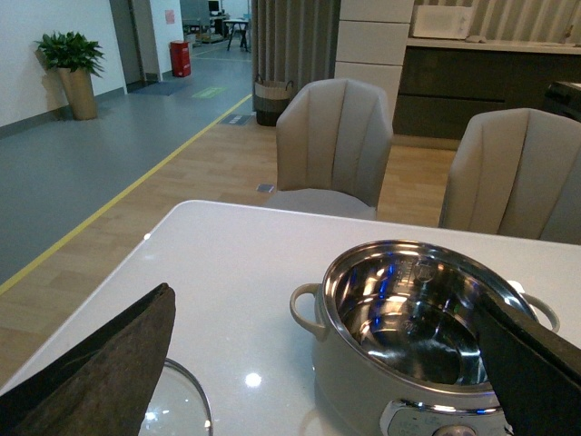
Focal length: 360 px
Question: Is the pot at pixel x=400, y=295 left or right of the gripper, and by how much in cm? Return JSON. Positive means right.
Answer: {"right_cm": 14.9}

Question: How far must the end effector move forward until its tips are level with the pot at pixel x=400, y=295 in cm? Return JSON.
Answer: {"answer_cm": 31.7}

